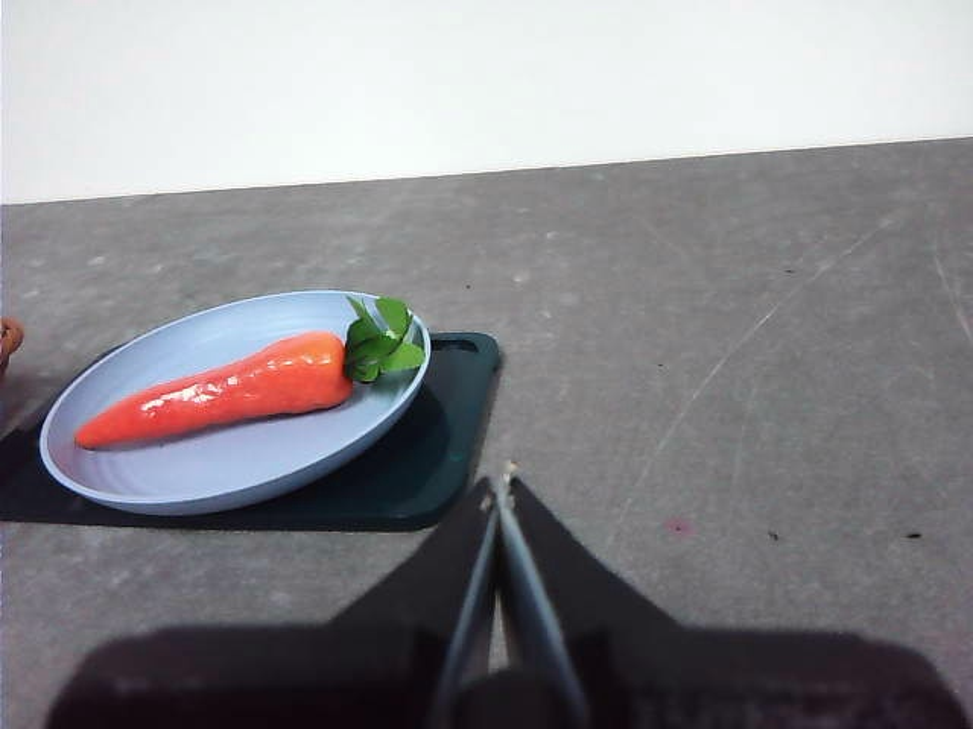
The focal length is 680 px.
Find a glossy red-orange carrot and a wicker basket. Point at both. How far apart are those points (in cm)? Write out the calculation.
Glossy red-orange carrot: at (295, 375), depth: about 35.2 cm
Wicker basket: at (11, 333), depth: about 37.7 cm
Offset in the image plane: about 16.5 cm
Depth offset = 37.7 - 35.2 = 2.5 cm
Distance = sqrt(offset in the image plane^2 + depth offset^2) = sqrt(16.5^2 + 2.5^2) = 16.7 cm
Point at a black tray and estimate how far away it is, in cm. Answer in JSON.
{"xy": [406, 479], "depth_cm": 32.4}
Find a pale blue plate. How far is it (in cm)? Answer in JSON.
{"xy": [231, 467], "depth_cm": 34.3}
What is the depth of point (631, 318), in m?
0.442
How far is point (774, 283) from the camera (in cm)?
45.8
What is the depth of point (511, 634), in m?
0.112
